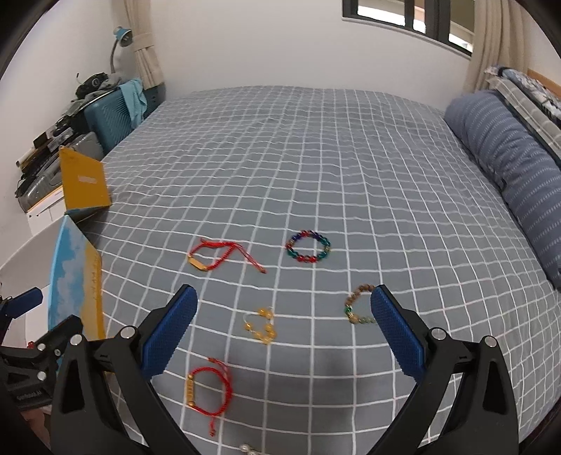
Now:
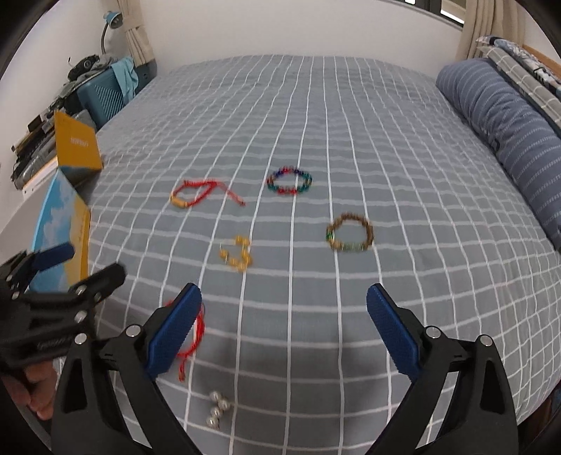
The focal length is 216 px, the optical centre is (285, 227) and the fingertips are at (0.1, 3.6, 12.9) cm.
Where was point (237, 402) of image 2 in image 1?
[265, 452]
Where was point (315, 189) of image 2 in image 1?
[333, 256]
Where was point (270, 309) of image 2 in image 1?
[294, 376]
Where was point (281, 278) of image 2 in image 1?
[303, 349]
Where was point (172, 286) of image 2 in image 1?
[198, 353]
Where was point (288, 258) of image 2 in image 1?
[310, 331]
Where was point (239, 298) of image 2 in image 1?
[265, 367]
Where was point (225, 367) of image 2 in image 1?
[254, 426]
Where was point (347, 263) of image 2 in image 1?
[363, 334]
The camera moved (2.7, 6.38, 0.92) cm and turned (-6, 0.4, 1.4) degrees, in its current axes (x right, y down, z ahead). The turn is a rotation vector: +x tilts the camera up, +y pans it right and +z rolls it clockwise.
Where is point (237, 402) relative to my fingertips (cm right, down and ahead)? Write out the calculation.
In image 1: (265, 452)
Lens distortion: too large to triangulate
Depth by eye ≈ 14.9 cm
Right of the camera ≈ -4.5 cm
Down from the camera ≈ 16.4 cm
From the fingertips = (right, down, depth) - fingertips = (-4.5, 16.4, 14.9) - (0.1, 3.6, 12.9) = (-4.6, 12.8, 2.0) cm
Would the fingertips close on that exact spot? no
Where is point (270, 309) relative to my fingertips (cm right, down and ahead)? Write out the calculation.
In image 1: (294, 376)
Lens distortion: too large to triangulate
Depth by eye ≈ 20.6 cm
Right of the camera ≈ -1.6 cm
Down from the camera ≈ 8.3 cm
From the fingertips = (right, down, depth) - fingertips = (-1.6, 8.3, 20.6) - (0.1, 3.6, 12.9) = (-1.7, 4.7, 7.7) cm
Would the fingertips close on that exact spot? no
